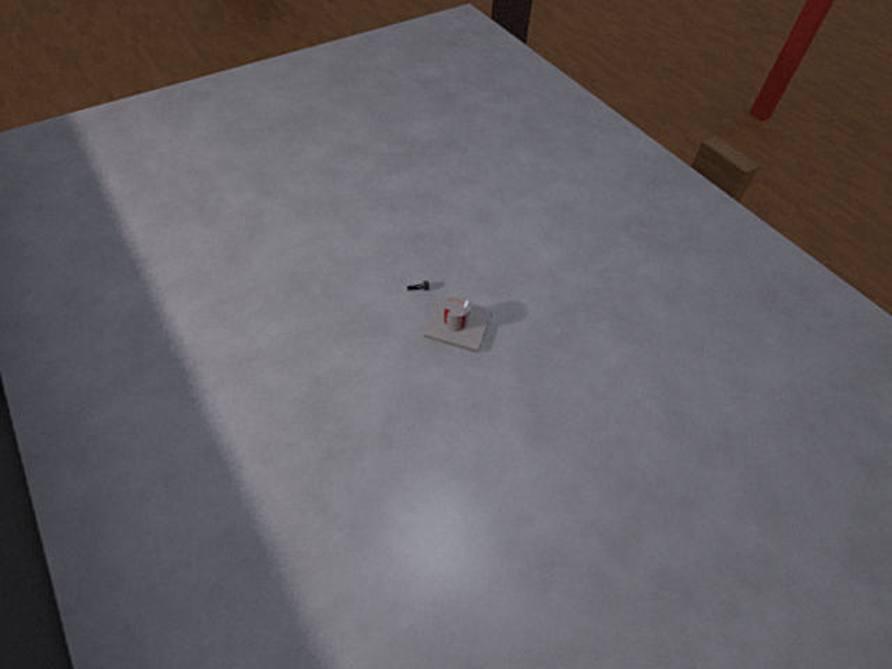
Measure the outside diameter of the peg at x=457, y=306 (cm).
3.3
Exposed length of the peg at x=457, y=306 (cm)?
3.1
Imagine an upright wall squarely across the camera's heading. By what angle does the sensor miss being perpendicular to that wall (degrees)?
36
